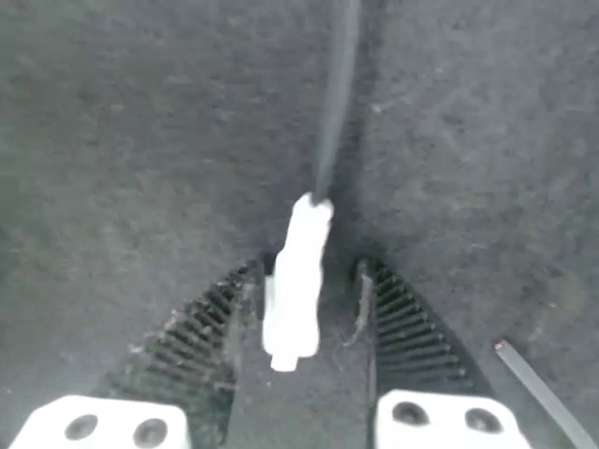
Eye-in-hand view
Operator: What distance is pixel 71,427 from the camera at? Tell me briefly.
Robot: It's roughly 72mm from the lens.
Operator: Find the distance between the small white two-prong plug located at 295,303 and the camera. Tell me briefly.
Robot: The depth is 113mm.
Operator: Give an estimate of the distance between the small white two-prong plug located at 295,303 and pixel 518,110. Tell me briefly.
Robot: About 70mm, straight-line.
Operator: Please tell me the depth of pixel 228,239 as seen from the camera. Tell me briefly.
Robot: Depth: 114mm.
Operator: How far are pixel 530,333 and pixel 93,113 from each other? Tell me briefly.
Robot: Around 131mm.
Operator: the depth at pixel 530,333? Tell me briefly.
Robot: About 124mm from the camera.
Operator: What's the camera's distance to pixel 28,199? Tell me briefly.
Robot: 111mm or so.
Operator: I'd like the distance from the camera to pixel 163,360. Tell me briefly.
Robot: 88mm.
